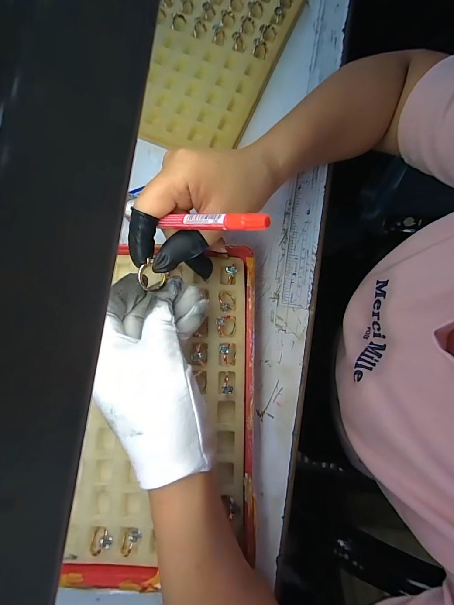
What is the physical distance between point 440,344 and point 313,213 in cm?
17.1

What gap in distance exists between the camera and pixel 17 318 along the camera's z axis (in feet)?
1.142

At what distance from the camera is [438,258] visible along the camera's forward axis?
240mm

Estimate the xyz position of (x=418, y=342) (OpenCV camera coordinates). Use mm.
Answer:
(154, 32, 239)

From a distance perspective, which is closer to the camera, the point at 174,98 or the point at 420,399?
the point at 420,399

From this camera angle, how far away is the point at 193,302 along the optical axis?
0.226 metres

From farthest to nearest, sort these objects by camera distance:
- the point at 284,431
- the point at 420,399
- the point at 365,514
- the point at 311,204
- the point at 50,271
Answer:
1. the point at 365,514
2. the point at 50,271
3. the point at 311,204
4. the point at 284,431
5. the point at 420,399

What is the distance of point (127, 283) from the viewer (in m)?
0.206

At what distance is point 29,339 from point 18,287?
0.064 meters

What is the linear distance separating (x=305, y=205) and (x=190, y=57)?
0.692 feet

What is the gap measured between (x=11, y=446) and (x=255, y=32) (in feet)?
1.662

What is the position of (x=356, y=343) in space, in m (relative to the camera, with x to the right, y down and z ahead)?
(0.129, 0.041, 0.297)

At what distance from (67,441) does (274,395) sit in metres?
0.222

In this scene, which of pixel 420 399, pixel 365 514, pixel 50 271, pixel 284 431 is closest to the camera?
pixel 420 399

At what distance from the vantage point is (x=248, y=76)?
32.4 cm

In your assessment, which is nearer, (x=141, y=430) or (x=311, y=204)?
(x=141, y=430)

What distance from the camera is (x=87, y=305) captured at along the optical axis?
38.9 centimetres

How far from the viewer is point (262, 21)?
33.9 cm

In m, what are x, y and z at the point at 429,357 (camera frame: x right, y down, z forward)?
(0.156, 0.043, 0.229)

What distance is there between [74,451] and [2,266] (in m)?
0.225

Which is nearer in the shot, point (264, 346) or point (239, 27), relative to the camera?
point (264, 346)

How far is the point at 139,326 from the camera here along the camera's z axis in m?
0.210

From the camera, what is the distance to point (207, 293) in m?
0.280
